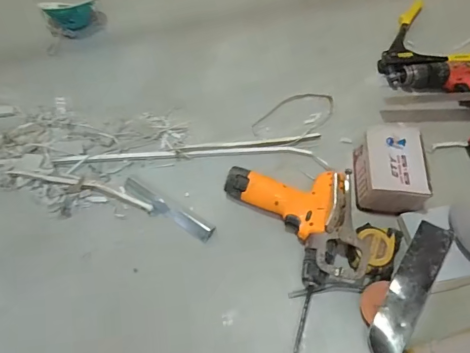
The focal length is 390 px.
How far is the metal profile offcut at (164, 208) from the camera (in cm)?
65.1
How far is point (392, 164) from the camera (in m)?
0.62
